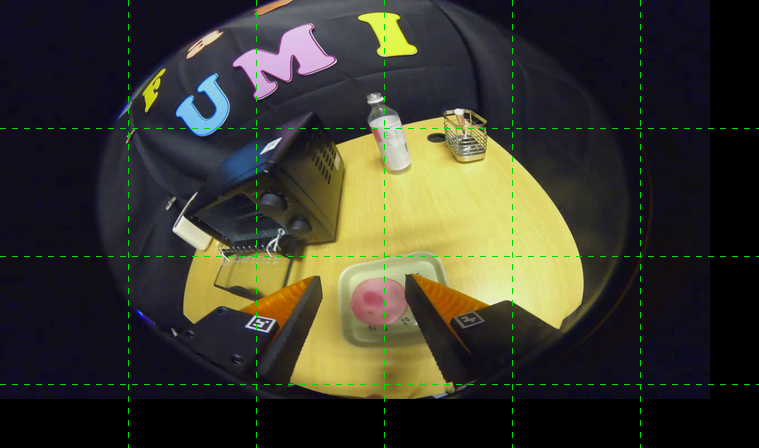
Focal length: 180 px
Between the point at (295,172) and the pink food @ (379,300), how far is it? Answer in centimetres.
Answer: Close to 22.8 cm.
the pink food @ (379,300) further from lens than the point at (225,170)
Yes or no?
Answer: no
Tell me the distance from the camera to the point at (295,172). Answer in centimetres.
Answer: 23.0 cm.
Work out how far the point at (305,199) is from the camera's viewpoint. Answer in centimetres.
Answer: Looks like 24.3 cm.
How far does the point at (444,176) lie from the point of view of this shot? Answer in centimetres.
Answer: The camera is 32.5 cm from the point at (444,176).
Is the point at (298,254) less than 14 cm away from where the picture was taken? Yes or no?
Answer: no
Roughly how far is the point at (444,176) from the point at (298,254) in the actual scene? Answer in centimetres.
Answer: My estimate is 33.3 cm.
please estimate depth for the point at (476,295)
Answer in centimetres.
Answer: Somewhere near 17.2 cm.
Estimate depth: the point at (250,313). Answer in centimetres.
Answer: I'd say 7.2 cm.
